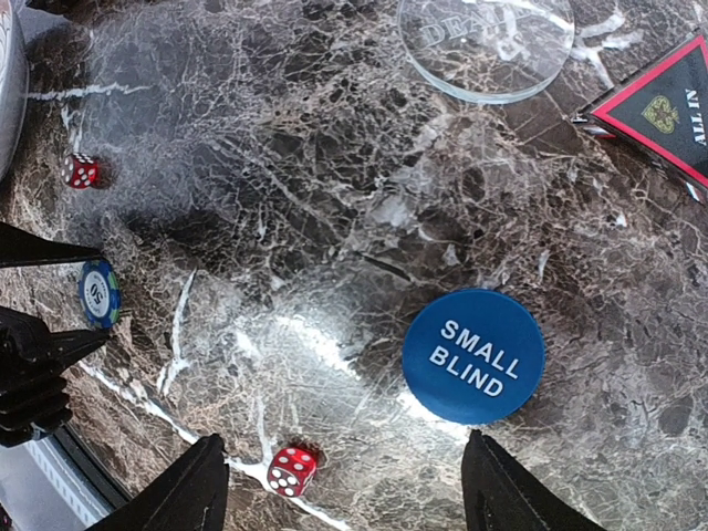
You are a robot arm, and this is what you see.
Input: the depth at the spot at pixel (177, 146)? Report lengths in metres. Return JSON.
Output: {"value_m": 0.154}
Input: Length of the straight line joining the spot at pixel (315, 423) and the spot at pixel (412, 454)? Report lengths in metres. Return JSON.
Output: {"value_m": 0.040}
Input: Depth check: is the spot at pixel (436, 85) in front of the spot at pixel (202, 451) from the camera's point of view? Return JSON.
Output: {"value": false}
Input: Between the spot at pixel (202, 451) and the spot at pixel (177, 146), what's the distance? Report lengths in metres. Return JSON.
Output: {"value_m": 0.129}
